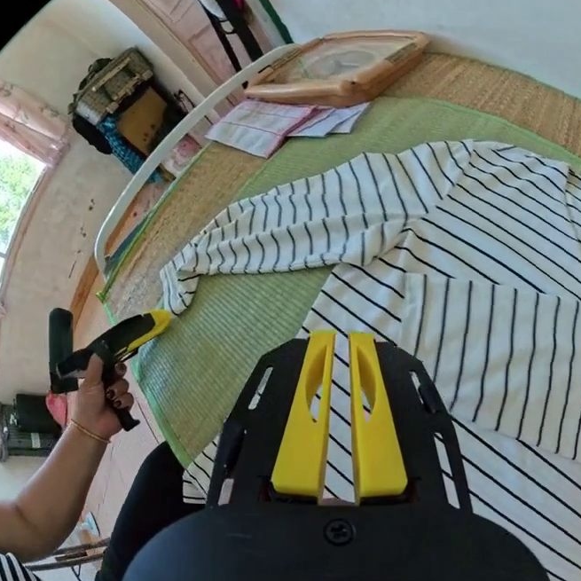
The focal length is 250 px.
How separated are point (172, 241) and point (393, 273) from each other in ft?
1.875

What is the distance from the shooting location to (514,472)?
0.526 ft

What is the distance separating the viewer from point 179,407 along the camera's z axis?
1.442ft

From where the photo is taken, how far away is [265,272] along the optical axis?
44.5cm

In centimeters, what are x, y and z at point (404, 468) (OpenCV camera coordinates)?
(2.9, 4.7, 5.0)

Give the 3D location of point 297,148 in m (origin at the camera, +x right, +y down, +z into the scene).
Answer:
(0.004, -0.322, 0.529)

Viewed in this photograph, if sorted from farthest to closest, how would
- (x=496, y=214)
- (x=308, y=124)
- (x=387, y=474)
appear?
(x=308, y=124) > (x=496, y=214) > (x=387, y=474)

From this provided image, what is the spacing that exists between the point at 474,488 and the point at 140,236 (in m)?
1.019

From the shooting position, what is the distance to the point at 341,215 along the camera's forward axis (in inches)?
15.90

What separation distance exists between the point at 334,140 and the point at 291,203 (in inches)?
7.05

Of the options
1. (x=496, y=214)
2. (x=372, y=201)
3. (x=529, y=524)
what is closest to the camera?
(x=529, y=524)

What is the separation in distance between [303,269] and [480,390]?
31.6cm

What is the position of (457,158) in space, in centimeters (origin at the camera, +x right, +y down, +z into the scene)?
(26.8, -24.4, 33.9)

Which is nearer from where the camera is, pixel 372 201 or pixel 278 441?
pixel 278 441

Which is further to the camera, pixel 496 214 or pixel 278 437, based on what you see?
pixel 496 214

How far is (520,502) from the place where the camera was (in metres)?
0.137

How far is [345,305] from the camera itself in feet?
1.151

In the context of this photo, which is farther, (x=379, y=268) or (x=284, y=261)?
(x=284, y=261)

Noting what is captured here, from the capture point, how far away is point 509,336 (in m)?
0.225

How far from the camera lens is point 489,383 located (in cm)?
21.8

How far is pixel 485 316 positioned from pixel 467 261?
82 millimetres

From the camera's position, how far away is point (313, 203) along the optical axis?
440 mm

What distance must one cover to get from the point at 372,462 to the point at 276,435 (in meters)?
0.029
